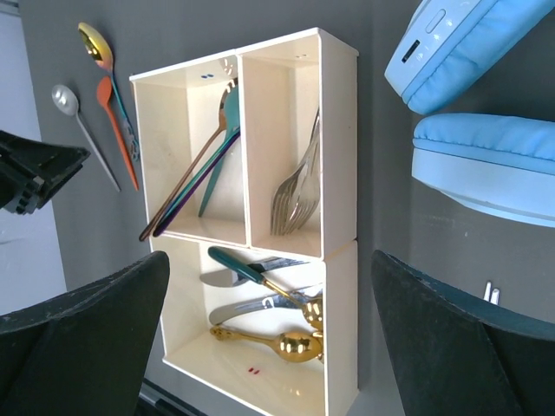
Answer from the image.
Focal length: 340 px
<question>Is it the case that pixel (x=450, y=34) is closer to the camera than pixel (x=48, y=402)?
(A) Yes
(B) No</question>
<answer>(B)</answer>
<question>Is it the case that pixel (x=289, y=222) is closer to the camera than pixel (x=544, y=250)?
(A) Yes
(B) No</question>
<answer>(B)</answer>
<question>Is it the case that pixel (x=229, y=78) is closer to the camera than pixel (x=342, y=37)?
(A) No
(B) Yes</question>
<answer>(A)</answer>
